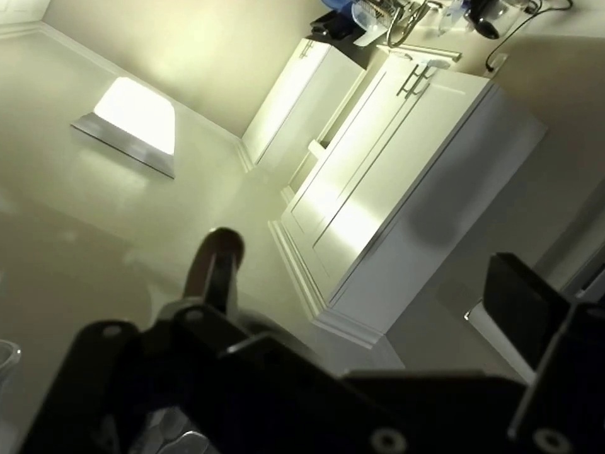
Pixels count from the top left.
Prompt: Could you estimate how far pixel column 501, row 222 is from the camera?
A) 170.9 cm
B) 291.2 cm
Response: A)

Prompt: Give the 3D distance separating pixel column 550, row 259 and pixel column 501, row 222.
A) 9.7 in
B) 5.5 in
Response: A)

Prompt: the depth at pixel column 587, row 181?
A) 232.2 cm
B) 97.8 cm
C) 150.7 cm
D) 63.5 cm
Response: C)

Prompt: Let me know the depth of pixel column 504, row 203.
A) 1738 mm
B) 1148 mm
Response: A)

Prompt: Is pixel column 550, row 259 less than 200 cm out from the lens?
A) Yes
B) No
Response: A)

